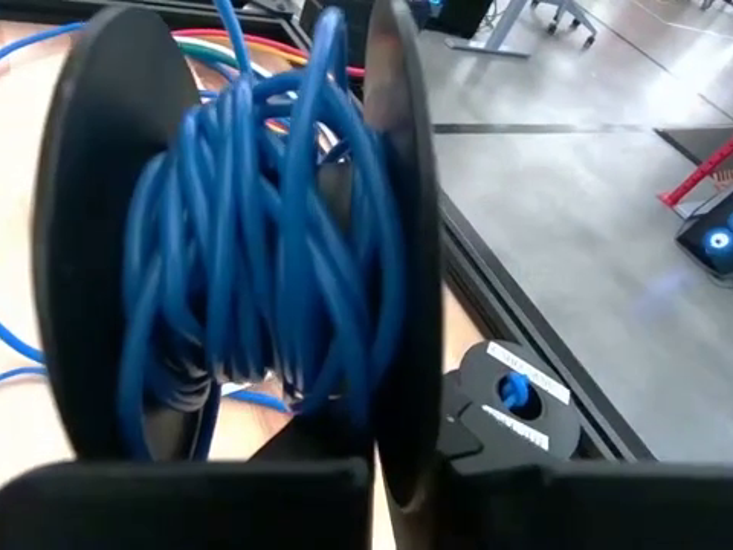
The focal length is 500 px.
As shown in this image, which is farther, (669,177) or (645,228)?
(669,177)

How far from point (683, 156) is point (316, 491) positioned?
3637mm

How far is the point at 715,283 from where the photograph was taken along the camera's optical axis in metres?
2.26

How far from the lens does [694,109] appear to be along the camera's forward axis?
3.69 m

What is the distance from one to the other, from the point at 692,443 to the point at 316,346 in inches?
73.38

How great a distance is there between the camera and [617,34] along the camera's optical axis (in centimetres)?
424.8

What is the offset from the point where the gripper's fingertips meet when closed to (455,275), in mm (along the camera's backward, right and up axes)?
(-222, 57, 17)

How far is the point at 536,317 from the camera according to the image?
166.1 centimetres

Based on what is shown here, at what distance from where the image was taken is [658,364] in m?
1.75

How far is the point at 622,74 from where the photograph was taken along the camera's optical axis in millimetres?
3657

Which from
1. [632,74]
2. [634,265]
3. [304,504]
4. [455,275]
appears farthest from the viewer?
[632,74]

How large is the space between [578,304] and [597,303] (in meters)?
0.11

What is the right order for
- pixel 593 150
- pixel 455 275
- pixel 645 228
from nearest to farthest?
pixel 455 275 < pixel 645 228 < pixel 593 150

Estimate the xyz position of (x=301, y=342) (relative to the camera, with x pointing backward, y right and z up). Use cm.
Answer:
(-7.5, -1.0, -1.0)

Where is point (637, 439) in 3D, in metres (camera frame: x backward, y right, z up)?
(-1.492, 0.780, -0.475)

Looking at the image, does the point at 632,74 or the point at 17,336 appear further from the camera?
the point at 632,74

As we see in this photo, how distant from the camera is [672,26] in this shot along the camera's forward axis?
500.4cm

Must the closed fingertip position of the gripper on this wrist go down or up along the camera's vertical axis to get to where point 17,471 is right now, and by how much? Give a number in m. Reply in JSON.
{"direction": "down", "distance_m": 0.058}

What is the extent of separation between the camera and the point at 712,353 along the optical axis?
1.91m

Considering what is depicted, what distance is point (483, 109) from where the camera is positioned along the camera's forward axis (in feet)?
8.23

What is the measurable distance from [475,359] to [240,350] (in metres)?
0.20

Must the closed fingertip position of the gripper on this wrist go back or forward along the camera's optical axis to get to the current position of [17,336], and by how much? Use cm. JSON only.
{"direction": "forward", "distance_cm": 9.8}

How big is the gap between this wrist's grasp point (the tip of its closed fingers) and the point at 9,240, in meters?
0.22

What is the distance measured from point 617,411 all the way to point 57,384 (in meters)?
1.72

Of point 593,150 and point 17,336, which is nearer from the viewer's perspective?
point 17,336

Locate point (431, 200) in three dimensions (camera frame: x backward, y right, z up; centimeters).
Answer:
(-6.1, 0.8, 0.9)

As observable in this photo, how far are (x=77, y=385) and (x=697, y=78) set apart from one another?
16.991 ft
